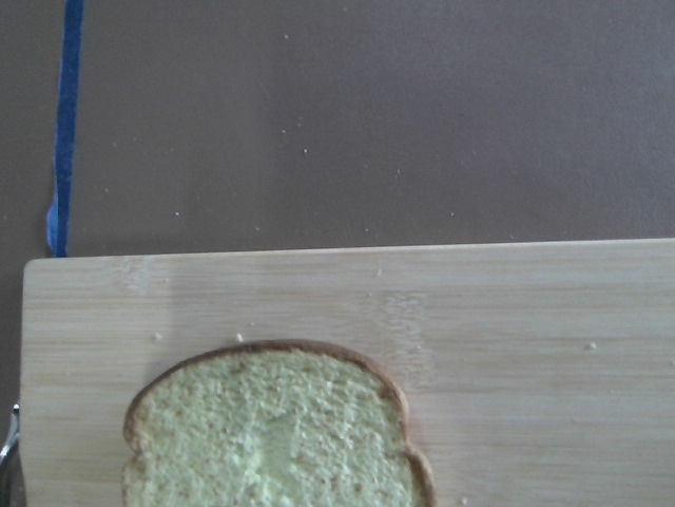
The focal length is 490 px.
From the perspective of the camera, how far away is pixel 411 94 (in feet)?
0.695

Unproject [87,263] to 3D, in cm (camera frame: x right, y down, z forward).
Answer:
(-10.8, 0.5, 20.9)

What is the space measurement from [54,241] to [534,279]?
0.213 meters

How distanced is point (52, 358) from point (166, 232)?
0.232ft

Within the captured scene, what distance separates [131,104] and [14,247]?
8.8cm

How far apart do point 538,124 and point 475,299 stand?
79 millimetres

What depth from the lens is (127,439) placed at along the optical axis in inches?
7.62

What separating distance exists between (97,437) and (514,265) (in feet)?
0.600

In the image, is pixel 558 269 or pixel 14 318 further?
pixel 14 318

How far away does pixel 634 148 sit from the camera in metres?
0.198

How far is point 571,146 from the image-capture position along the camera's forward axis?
20.1 cm

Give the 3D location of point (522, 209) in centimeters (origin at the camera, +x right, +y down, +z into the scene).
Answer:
(7.6, -1.7, 20.2)

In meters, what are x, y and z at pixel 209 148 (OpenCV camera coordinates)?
(-0.059, -0.047, 0.222)

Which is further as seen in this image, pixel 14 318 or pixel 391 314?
pixel 14 318

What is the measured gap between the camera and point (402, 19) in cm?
21.5

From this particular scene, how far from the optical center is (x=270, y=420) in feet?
0.585

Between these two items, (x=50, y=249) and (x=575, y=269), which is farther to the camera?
(x=50, y=249)

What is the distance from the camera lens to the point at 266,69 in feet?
0.727

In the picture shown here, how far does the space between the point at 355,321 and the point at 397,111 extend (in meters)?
0.093

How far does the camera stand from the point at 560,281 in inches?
7.30

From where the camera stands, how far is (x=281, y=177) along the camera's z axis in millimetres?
217
